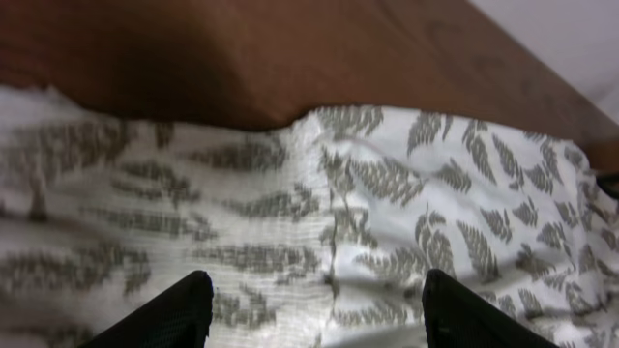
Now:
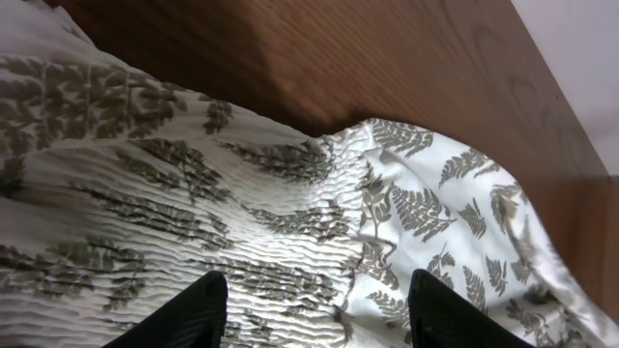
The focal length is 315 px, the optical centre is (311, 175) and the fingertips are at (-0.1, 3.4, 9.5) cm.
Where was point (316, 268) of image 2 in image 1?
[297, 241]
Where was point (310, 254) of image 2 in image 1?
[289, 231]
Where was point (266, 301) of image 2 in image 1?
[257, 274]
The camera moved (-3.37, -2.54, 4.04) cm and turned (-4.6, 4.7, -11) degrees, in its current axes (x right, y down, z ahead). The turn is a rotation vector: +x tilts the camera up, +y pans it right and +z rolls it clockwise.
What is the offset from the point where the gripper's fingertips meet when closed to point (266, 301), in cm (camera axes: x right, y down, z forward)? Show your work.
Match in image 1: (257, 274)
Lens distortion: small
Corrected for the turn = (257, 274) rotated by (4.6, -4.7, 11) degrees = (216, 234)
Parallax in y = 234 - 301 = -67 px
Pixels from centre = 234 - 175 = 59 px
Depth = (focal length * move down - pixels from centre * move ahead) / parallax = (315 * (-2.54) - 59 * 4.04) / (-67) = (-800.1 - 238.36) / (-67) = -1038.46 / (-67) = 15.5 cm
Right of the camera = (x - centre x) * depth / focal length = (266 - 311) * 15.5 / 315 = -2.2 cm
Down from the camera = (y - centre y) * depth / focal length = (301 - 175) * 15.5 / 315 = 6.2 cm
From the fingertips = (right, down, depth) - fingertips = (-2.2, 6.2, 15.5) - (-0.1, 3.4, 9.5) = (-2.1, 2.8, 6.0) cm
If I closed now, would that point be between the fingertips? no
